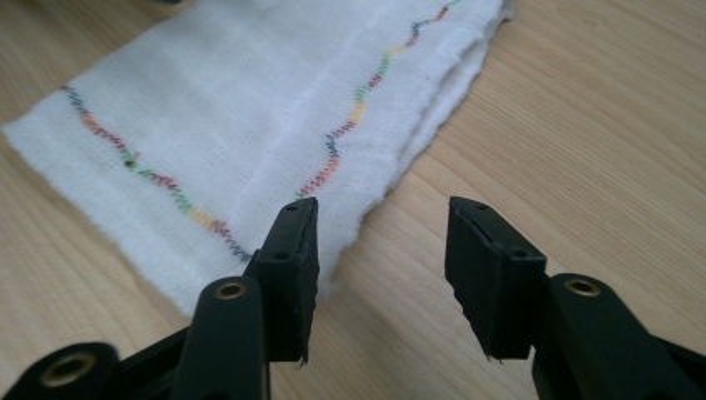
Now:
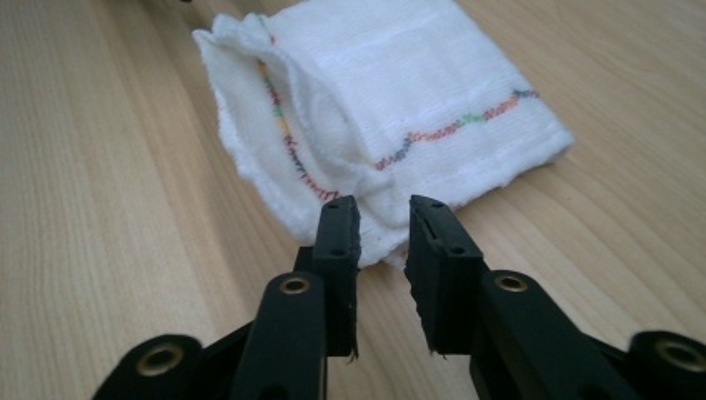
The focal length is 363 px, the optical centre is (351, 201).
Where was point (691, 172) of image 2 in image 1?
[508, 108]
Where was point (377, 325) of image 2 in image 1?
hidden
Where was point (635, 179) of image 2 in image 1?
[462, 123]
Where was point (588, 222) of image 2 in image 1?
[424, 175]
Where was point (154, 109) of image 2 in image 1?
out of view
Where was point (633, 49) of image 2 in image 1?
out of view
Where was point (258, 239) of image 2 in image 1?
[76, 277]
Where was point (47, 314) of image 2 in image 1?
out of view
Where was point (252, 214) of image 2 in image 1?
[63, 250]
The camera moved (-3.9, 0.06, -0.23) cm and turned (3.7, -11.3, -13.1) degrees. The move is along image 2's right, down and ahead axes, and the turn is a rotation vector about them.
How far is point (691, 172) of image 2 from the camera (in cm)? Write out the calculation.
In image 1: (508, 108)
Lens distortion: small
With the camera's turn undone = (508, 108) rotated by (-3.7, 11.3, 13.1) degrees = (616, 173)
Disparity in x = 616 − 691 = -75 px
Pixels from centre = 616 − 351 = 265 px
Depth = (focal length × move right − pixels from centre × move ahead) ÷ disparity = (363 × (-3.9) − 265 × (-0.23)) ÷ (-75) = (-1415.7 − (-60.95)) ÷ (-75) = -1354.75 ÷ (-75) = 18.1 cm
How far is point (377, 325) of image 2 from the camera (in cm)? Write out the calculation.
In image 1: hidden, so can't triangulate
Depth ≈ 13.1 cm
